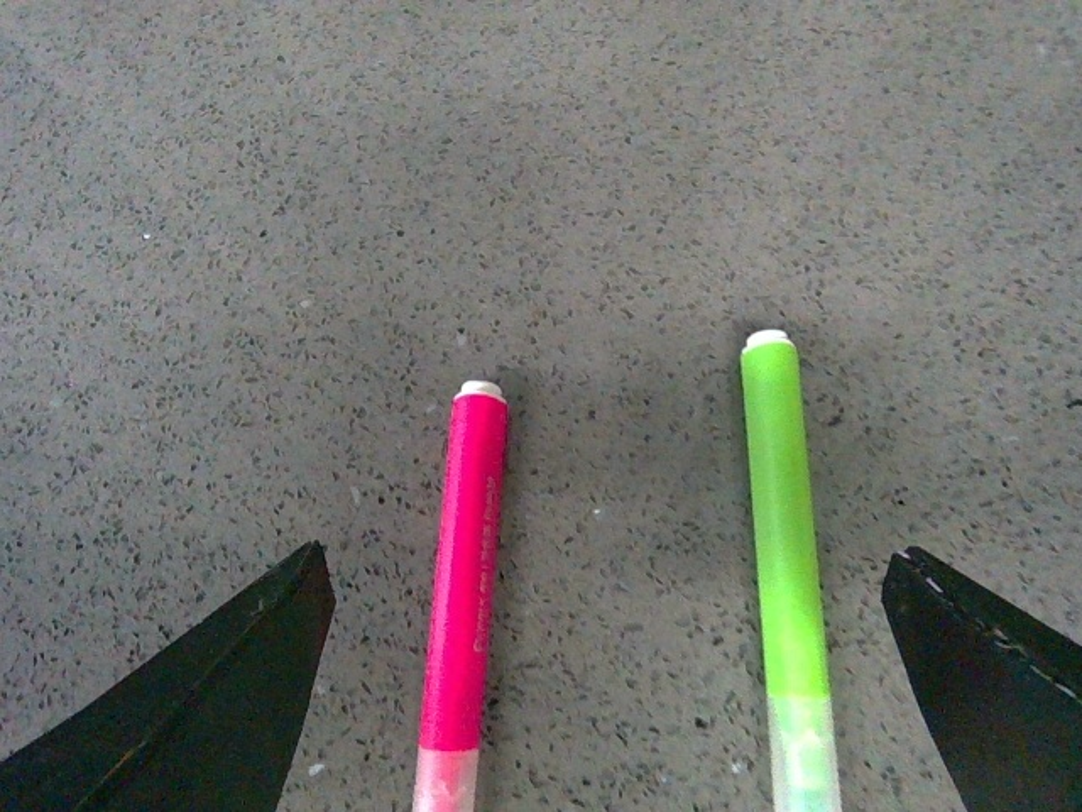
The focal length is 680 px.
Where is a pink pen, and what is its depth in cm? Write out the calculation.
Position in the image: (452, 702)
Endpoints: (433, 595), (490, 600)
Apparent size = √((490 − 433)² + (600 − 595)²) = 57 px
Physical size ≈ 1.4 cm
Depth = focal length × physical size / apparent size = 680 × 1.4 / 57 = 16.7 cm
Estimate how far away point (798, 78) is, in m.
0.225
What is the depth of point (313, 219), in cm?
22.6
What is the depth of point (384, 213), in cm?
22.4
